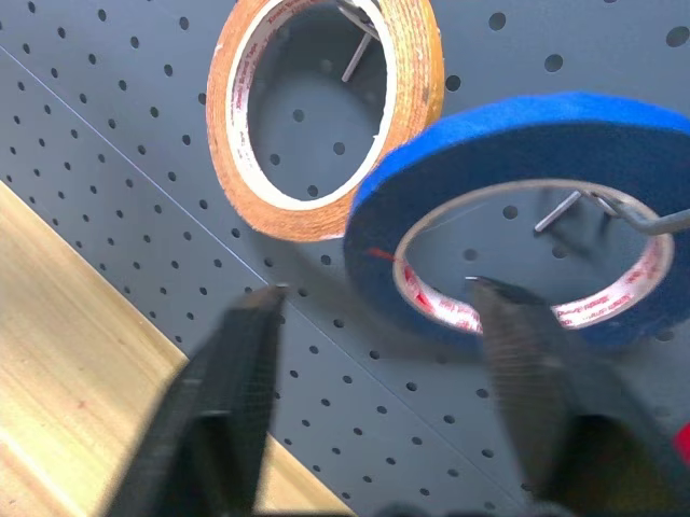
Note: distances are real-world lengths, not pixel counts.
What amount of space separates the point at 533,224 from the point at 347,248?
0.076 metres

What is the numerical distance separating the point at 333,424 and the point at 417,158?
19.9 centimetres

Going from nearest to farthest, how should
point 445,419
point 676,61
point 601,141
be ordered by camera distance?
point 601,141, point 676,61, point 445,419

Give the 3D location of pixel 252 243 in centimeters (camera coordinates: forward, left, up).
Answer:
(23.3, 4.6, 0.7)

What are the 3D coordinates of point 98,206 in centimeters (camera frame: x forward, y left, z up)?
(28.2, 15.9, 3.4)

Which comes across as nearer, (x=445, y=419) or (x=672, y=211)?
(x=672, y=211)

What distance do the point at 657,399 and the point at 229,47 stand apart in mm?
225

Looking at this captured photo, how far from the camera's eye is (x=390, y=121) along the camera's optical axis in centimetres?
14.4

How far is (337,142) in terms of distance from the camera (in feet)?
0.611

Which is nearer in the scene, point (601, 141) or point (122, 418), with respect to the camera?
point (601, 141)

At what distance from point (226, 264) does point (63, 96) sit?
14.5 cm

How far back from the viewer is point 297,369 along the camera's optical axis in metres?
0.253

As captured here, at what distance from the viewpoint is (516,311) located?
8.1 cm

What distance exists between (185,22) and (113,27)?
5.0 cm

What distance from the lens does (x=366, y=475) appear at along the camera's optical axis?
260mm

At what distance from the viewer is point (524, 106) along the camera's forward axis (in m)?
0.095

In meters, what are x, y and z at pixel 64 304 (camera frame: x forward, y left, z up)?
(0.295, 0.191, -0.033)

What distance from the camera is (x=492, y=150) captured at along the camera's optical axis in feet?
0.323

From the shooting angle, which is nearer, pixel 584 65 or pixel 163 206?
pixel 584 65

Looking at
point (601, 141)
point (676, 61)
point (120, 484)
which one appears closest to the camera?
point (120, 484)

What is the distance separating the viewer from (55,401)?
26.7 cm

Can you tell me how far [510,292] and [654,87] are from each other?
96 mm

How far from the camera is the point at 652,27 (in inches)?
5.10
